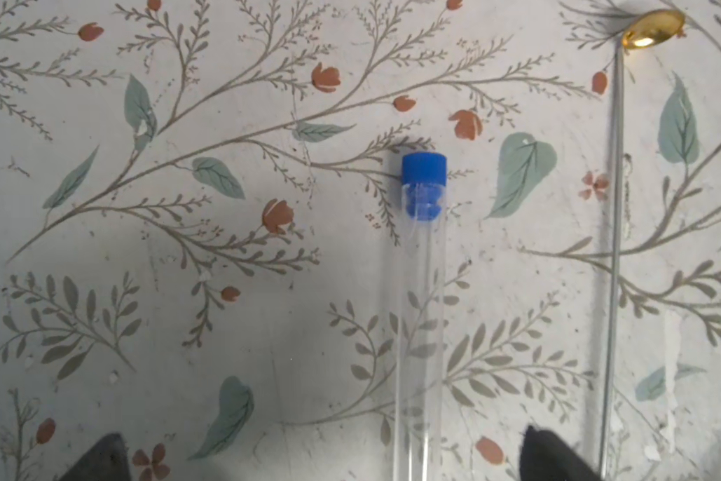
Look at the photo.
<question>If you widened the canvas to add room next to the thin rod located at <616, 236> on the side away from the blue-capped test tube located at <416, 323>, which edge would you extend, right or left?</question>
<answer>Right</answer>
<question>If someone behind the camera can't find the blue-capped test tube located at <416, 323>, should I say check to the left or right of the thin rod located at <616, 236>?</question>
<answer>Left</answer>
